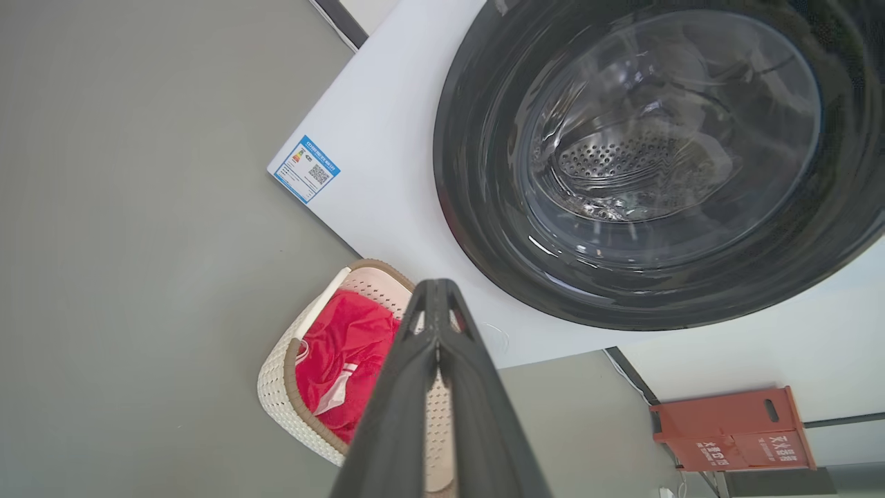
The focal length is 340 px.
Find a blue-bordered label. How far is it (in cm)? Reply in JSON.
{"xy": [305, 173], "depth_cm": 55.7}
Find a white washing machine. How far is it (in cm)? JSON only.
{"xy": [600, 158], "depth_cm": 46.1}
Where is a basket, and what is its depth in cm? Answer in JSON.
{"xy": [367, 277], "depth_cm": 50.5}
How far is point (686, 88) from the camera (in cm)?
37.8
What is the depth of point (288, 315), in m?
0.52
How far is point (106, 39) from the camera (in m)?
0.45
